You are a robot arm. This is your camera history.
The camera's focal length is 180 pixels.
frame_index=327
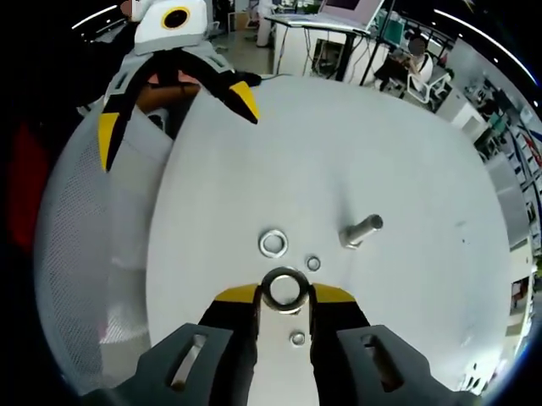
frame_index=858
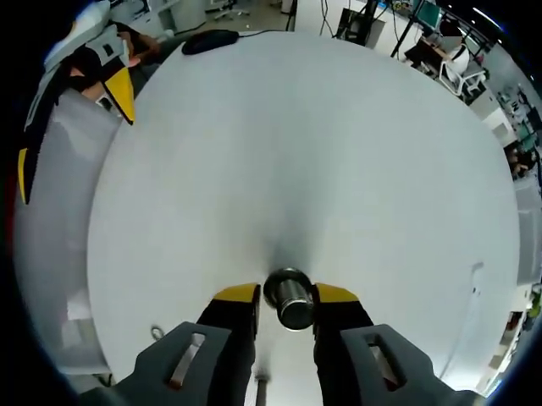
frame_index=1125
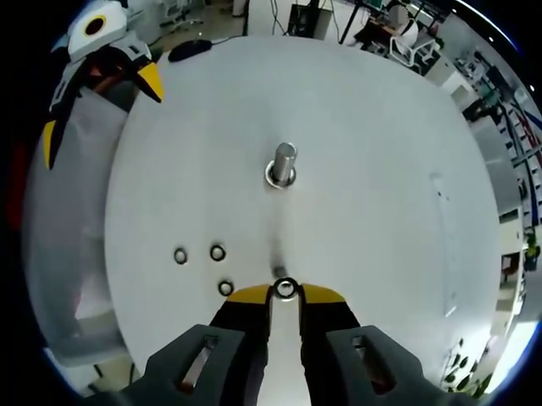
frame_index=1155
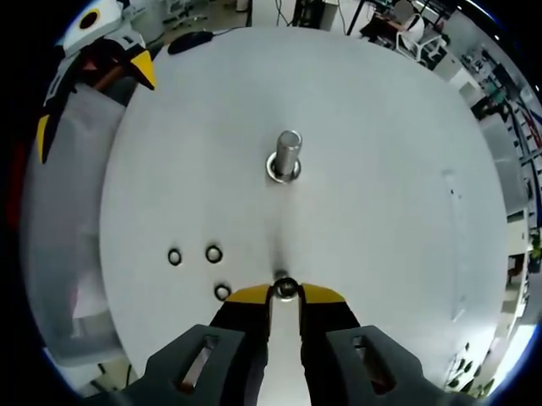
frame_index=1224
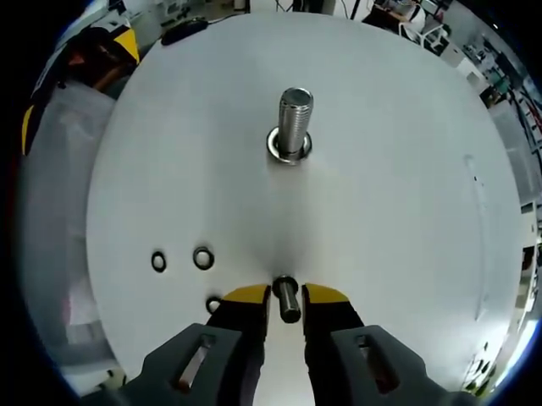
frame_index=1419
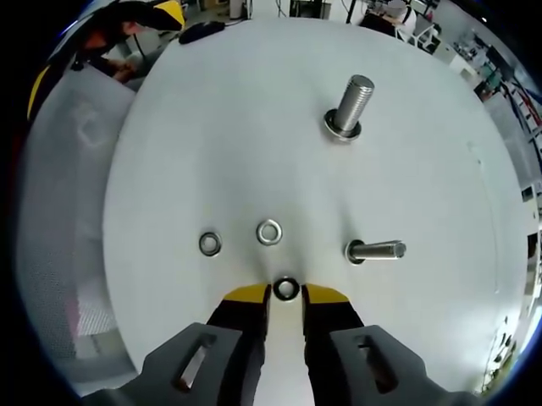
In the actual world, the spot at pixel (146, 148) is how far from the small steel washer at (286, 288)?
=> That's roughly 19.8 cm.
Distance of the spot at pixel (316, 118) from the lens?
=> 15.8 cm or so.
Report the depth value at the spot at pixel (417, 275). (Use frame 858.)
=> About 13.6 cm.
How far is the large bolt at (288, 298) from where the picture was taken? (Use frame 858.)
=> Roughly 8.1 cm from the viewpoint.
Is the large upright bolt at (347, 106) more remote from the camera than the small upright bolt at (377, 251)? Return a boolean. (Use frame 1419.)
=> True
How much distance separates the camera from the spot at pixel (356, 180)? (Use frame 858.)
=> Approximately 15.8 cm.
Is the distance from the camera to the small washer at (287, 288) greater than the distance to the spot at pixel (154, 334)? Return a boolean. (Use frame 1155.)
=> False
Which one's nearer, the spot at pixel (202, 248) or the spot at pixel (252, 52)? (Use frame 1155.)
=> The spot at pixel (202, 248).
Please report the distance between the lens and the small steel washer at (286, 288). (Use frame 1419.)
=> Looks like 11.9 cm.
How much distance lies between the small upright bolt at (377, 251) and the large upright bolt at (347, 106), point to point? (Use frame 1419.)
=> ~10.5 cm
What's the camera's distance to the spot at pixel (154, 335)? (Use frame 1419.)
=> Depth: 10.3 cm.
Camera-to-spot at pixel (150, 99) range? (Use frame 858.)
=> The camera is 18.7 cm from the spot at pixel (150, 99).
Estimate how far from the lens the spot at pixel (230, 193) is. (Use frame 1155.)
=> I'd estimate 18.3 cm.
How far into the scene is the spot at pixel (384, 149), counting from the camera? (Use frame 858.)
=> 16.9 cm or so.
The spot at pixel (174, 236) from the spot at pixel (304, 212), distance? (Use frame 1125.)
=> About 15.7 cm, straight-line.
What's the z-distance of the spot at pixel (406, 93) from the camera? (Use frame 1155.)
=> Somewhere near 25.7 cm.
